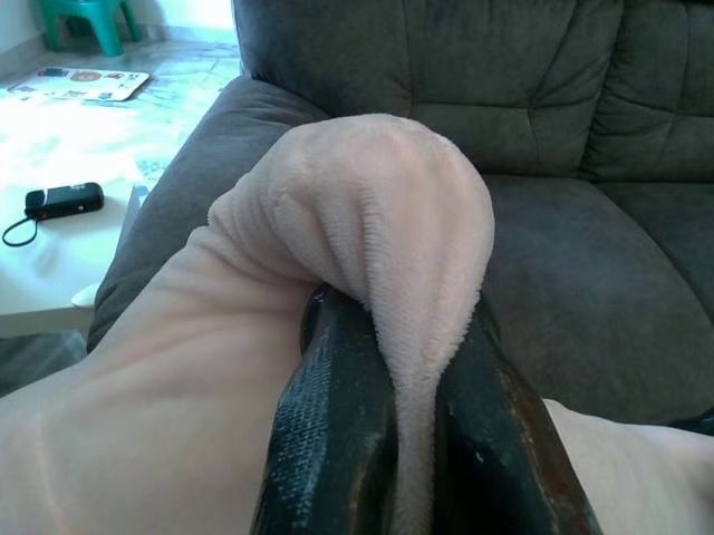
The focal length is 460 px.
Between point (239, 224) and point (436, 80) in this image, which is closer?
point (239, 224)

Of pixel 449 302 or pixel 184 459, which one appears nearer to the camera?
pixel 449 302

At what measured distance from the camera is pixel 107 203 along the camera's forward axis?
862 millimetres

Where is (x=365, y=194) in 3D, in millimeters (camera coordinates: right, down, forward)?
(1, -10, 69)

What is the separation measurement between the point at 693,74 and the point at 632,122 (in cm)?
12.9

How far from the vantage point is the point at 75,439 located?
0.357 feet

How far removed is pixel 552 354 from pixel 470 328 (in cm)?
51.6

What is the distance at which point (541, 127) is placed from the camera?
0.854 m

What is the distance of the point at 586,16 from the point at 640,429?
860mm

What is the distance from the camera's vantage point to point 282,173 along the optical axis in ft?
0.268

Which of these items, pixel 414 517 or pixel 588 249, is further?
pixel 588 249

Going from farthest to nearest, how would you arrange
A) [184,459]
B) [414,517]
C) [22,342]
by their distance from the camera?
[22,342] > [184,459] > [414,517]

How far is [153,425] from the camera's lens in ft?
0.359

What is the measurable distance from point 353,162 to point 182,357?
0.075 m

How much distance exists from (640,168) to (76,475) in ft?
3.419

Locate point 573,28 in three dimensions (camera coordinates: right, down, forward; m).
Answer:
(0.387, -0.420, 0.806)

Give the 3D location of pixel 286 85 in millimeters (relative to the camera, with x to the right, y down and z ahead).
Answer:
(-126, -306, 780)

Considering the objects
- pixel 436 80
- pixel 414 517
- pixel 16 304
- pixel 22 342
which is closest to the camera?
pixel 414 517

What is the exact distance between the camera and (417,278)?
6.4cm

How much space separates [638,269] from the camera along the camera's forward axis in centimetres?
63.9

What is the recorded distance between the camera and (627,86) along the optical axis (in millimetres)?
854

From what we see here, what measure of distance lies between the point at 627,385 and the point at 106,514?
1.868ft

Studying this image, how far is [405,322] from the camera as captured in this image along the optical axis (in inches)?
2.45
